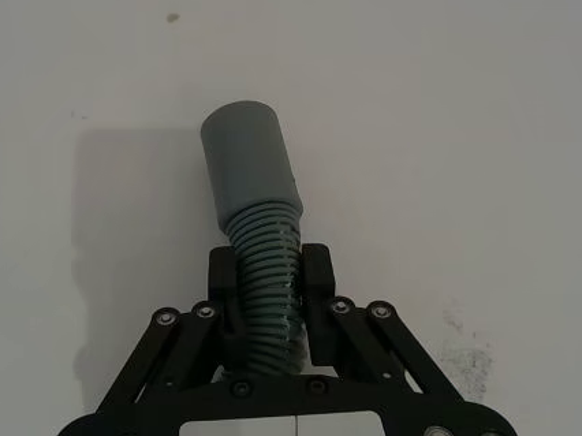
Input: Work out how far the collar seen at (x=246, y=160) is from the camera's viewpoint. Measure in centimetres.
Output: 17.4 cm.
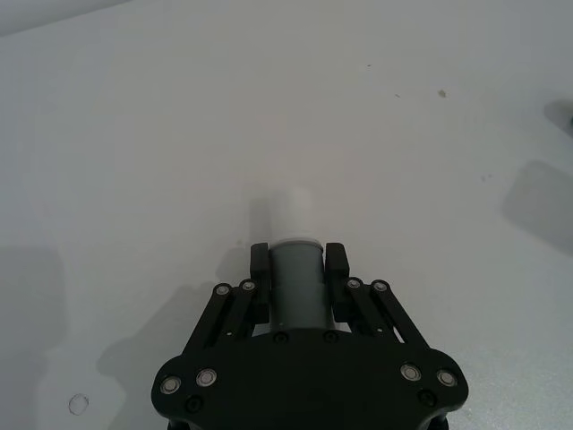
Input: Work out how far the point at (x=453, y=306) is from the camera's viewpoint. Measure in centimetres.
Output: 16.4 cm.
